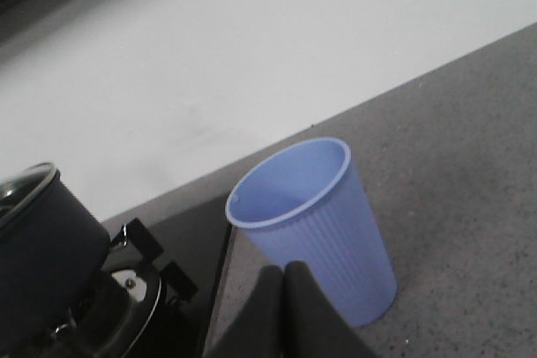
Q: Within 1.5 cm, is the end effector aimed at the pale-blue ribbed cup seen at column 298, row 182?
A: no
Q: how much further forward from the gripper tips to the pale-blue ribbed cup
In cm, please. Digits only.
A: 17.2
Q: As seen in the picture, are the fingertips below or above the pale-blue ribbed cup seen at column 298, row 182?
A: below
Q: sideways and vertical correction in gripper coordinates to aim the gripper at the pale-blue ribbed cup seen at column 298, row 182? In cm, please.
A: 1.0 right; 3.4 down
